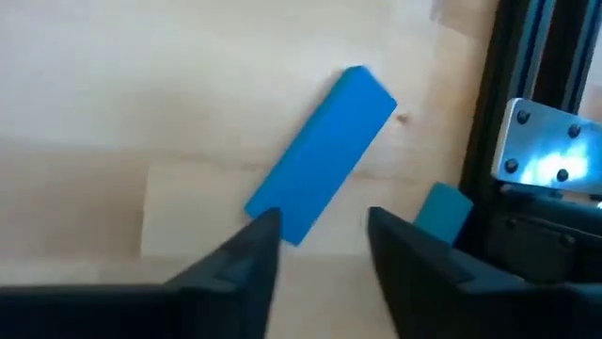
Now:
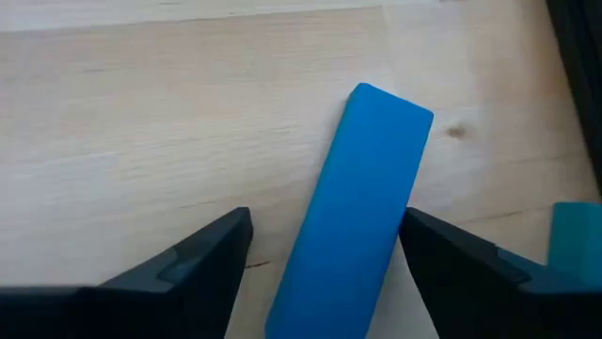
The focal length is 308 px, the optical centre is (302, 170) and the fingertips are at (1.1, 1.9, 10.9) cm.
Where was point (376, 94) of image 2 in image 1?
[367, 78]
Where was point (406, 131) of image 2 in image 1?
[373, 113]
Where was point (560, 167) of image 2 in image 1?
[447, 160]
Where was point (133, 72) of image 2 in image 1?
out of view
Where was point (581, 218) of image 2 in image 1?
[444, 193]
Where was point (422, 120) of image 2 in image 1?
[387, 108]
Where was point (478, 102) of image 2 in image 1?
[422, 103]
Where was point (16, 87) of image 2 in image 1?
out of view
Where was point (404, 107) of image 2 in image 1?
[380, 95]
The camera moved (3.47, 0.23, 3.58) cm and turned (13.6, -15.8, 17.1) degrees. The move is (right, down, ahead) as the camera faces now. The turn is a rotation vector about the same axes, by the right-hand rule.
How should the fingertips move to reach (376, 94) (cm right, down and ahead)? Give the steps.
Match in image 1: (367, 78)
Lens distortion: small
With the camera's turn undone = (367, 78) rotated by (-13.6, 15.8, -17.1) degrees = (435, 120)
Disparity in x = 435 - 376 = 59 px
Pixels from centre = 435 - 302 = 133 px
Depth = (focal length * move right - pixels from centre * move ahead) / disparity = (308 * 3.47 - 133 * 3.58) / 59 = (1068.76 - 476.14) / 59 = 592.62 / 59 = 10.0 cm
Right of the camera = (x - centre x) * depth / focal length = (376 - 302) * 10.0 / 308 = 2.4 cm
Down from the camera = (y - centre y) * depth / focal length = (94 - 170) * 10.0 / 308 = -2.5 cm
Offset = (right, down, depth) - fingertips = (2.4, -2.5, 10.0) - (1.1, 1.9, 10.9) = (1.3, -4.4, -0.9) cm
If I closed now, would that point be between the fingertips? no
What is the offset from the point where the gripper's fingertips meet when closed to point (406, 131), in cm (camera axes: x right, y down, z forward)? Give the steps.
Match in image 1: (373, 113)
Lens distortion: small
With the camera's turn undone = (373, 113) rotated by (-13.6, 15.8, -17.1) degrees = (456, 151)
Disparity in x = 456 - 406 = 50 px
Pixels from centre = 456 - 302 = 154 px
Depth = (focal length * move right - pixels from centre * move ahead) / disparity = (308 * 3.47 - 154 * 3.58) / 50 = (1068.76 - 551.32) / 50 = 517.44 / 50 = 10.3 cm
Right of the camera = (x - centre x) * depth / focal length = (406 - 302) * 10.3 / 308 = 3.5 cm
Down from the camera = (y - centre y) * depth / focal length = (131 - 170) * 10.3 / 308 = -1.3 cm
Offset = (right, down, depth) - fingertips = (3.5, -1.3, 10.3) - (1.1, 1.9, 10.9) = (2.4, -3.2, -0.6) cm
If I closed now, would that point be between the fingertips? no
